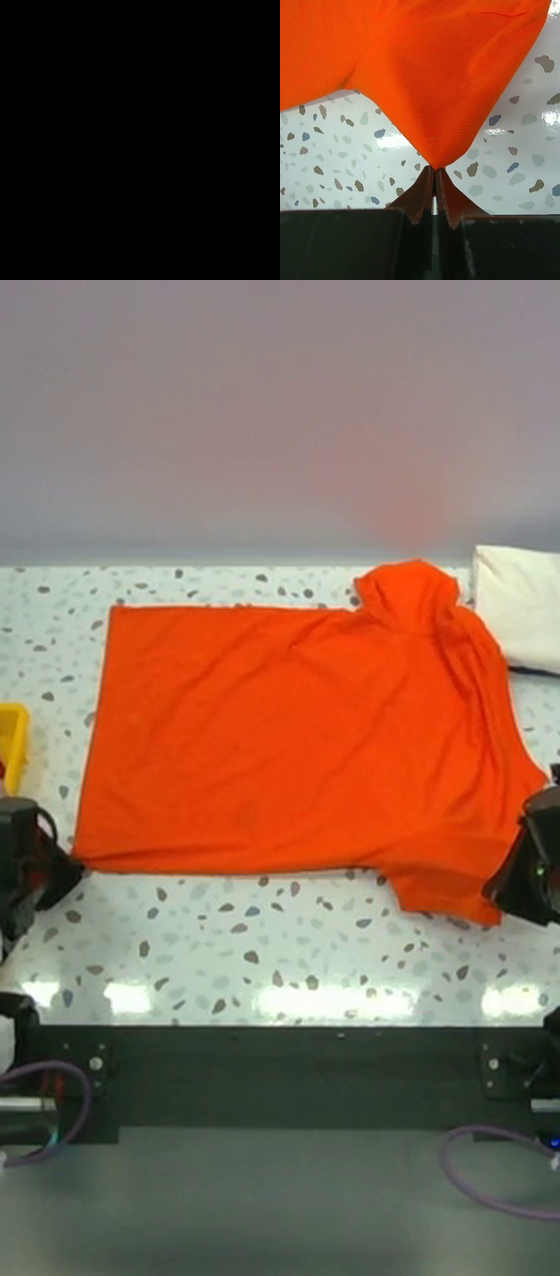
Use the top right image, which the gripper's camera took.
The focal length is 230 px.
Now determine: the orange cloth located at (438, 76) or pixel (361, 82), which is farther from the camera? pixel (361, 82)
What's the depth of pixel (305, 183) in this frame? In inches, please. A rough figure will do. 16 in
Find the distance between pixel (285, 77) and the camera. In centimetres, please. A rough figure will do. 32 cm
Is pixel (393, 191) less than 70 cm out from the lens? yes
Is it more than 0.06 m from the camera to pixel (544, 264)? no
